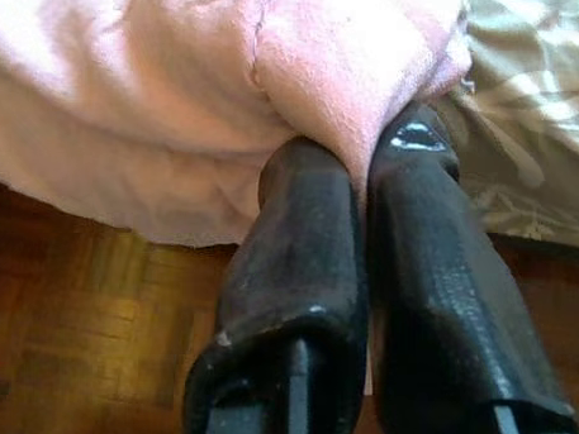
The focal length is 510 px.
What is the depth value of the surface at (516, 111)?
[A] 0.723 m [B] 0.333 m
[B] 0.333 m
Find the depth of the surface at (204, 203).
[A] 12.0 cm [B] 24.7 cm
[A] 12.0 cm
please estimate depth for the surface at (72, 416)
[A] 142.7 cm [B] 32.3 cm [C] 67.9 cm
[C] 67.9 cm
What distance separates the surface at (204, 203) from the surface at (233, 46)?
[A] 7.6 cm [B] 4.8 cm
[B] 4.8 cm
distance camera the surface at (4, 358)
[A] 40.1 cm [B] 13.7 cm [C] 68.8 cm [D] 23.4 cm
[C] 68.8 cm
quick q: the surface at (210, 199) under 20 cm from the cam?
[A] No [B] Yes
[B] Yes
